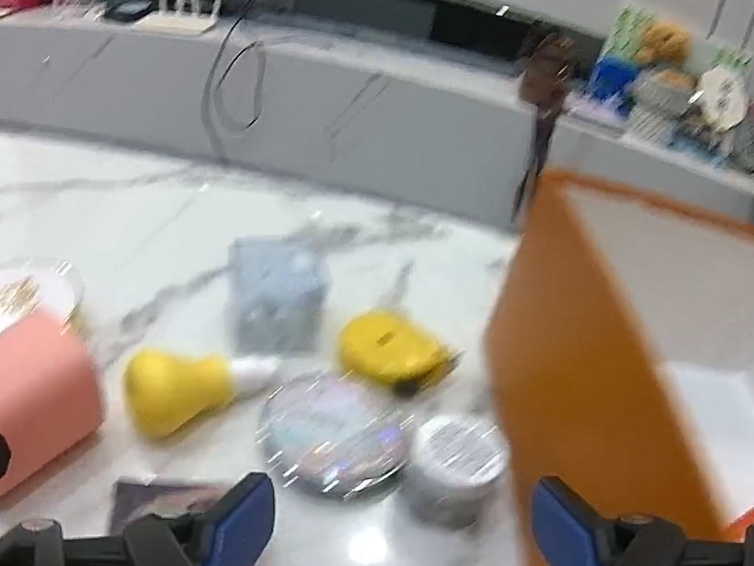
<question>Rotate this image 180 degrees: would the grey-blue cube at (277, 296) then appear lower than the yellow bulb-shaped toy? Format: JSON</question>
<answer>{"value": "yes"}</answer>
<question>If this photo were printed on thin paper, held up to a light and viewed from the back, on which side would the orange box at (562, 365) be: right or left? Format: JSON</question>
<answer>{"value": "left"}</answer>
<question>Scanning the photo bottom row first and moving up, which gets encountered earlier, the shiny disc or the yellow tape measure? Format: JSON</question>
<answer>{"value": "the shiny disc"}</answer>
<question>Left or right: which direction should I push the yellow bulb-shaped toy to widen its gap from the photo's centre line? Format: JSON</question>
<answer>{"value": "left"}</answer>
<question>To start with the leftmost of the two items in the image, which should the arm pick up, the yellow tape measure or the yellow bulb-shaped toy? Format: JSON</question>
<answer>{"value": "the yellow bulb-shaped toy"}</answer>
